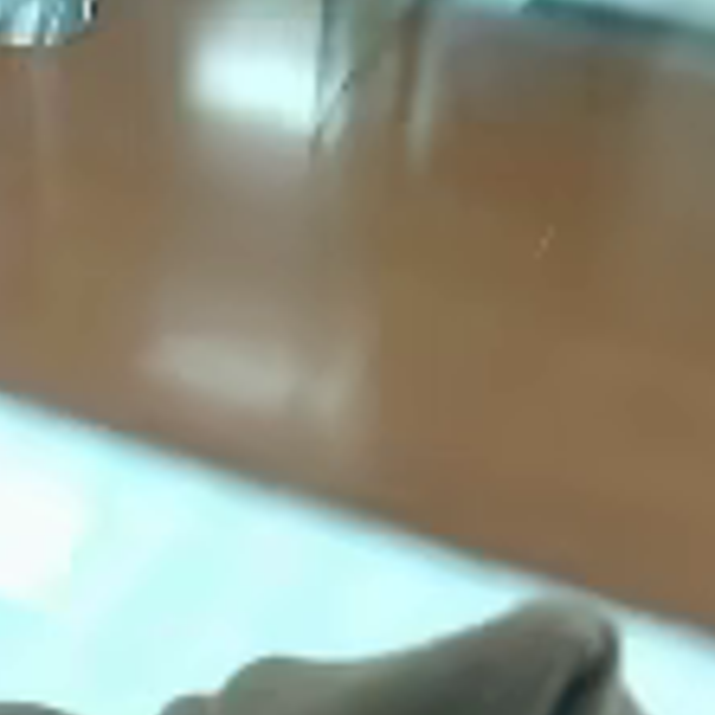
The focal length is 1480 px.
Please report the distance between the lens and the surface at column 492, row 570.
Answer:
0.914 metres
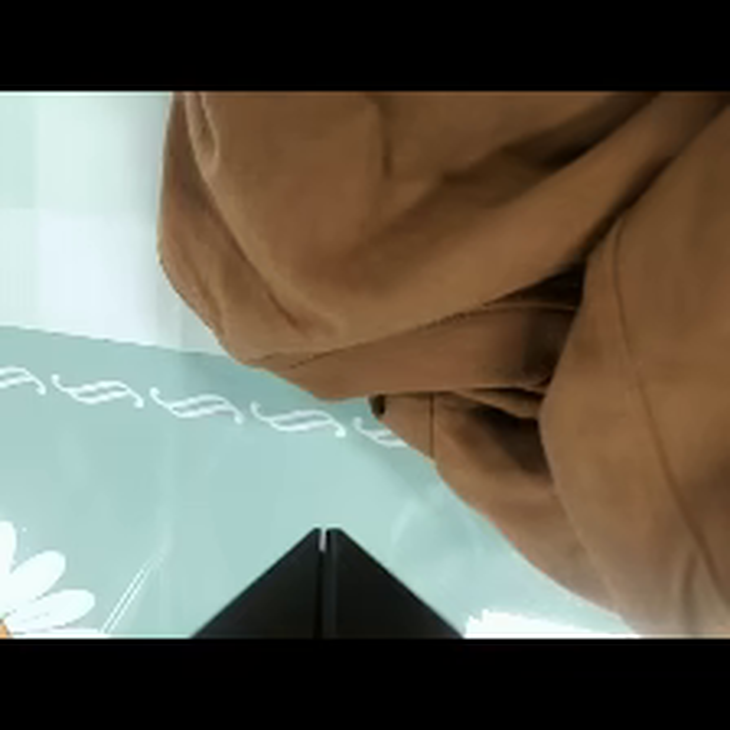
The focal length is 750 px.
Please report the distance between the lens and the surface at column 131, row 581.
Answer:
0.302 metres
